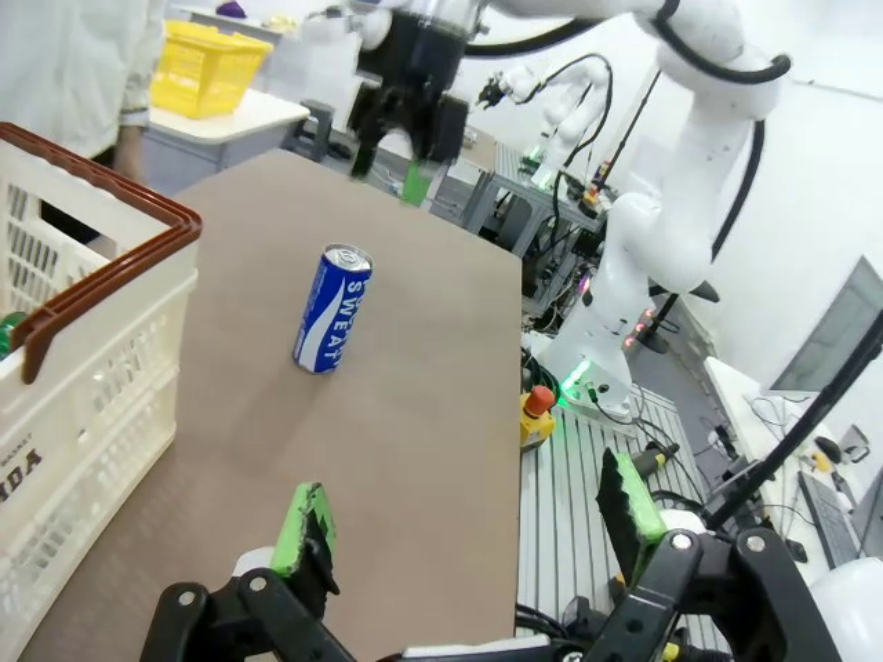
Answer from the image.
Q: Distance from camera: which is greater, the basket @ (x=90, y=368) or the blue can @ (x=345, y=269)?
A: The blue can
Q: How wide do my fingers need to spread to hold the blue can @ (x=345, y=269), in inches? Round it.
A: Approx. 2 inches
Q: distance the blue can @ (x=345, y=269) and the basket @ (x=90, y=368)
(in inches) Round it.
A: Approx. 11 inches
Q: Measure longest side of the blue can @ (x=345, y=269). (in inches) Round it.
A: Approx. 6 inches
